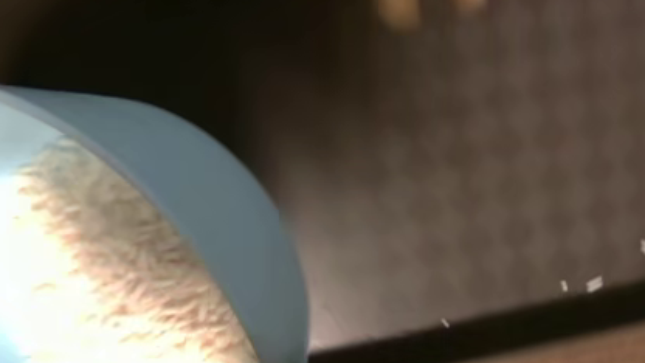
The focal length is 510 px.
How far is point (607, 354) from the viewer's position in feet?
0.724

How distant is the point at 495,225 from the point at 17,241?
168mm

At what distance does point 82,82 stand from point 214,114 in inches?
1.91

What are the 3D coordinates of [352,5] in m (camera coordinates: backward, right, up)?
(-0.188, 0.010, 0.063)

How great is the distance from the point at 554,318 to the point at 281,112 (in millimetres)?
137

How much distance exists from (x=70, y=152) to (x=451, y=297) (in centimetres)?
15.3

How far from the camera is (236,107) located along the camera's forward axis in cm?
18.6

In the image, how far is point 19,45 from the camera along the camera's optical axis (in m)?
0.173

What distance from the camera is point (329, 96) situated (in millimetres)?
190

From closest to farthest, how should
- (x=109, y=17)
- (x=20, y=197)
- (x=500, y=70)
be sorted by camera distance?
(x=20, y=197)
(x=109, y=17)
(x=500, y=70)

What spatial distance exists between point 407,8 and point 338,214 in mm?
80

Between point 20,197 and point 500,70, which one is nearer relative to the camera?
point 20,197

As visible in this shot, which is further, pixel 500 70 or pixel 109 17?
pixel 500 70

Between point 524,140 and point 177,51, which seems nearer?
point 177,51

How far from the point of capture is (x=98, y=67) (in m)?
0.178

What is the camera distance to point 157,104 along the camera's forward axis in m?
0.182

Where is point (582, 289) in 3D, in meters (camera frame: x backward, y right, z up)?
(-0.212, 0.106, -0.045)

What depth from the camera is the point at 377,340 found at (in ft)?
0.669

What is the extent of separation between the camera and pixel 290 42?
18.6 cm

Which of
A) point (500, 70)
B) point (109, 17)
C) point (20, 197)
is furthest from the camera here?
point (500, 70)

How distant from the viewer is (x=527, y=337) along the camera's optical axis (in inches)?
8.03

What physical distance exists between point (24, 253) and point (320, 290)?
0.110 m

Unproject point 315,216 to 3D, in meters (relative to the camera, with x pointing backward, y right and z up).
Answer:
(-0.195, -0.003, -0.014)
